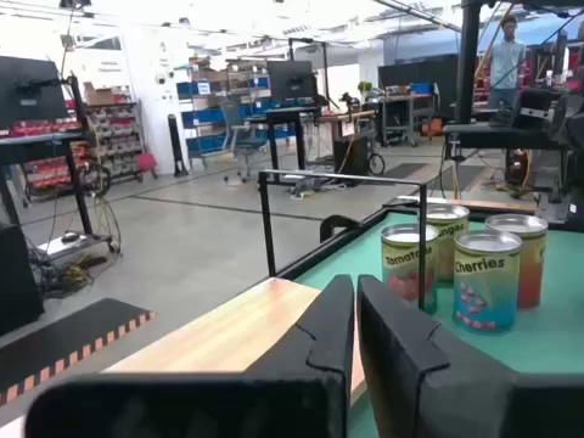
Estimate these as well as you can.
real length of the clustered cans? 111 millimeters.
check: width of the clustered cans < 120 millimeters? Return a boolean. True
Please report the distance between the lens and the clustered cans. Roughly 395 millimeters from the viewpoint.
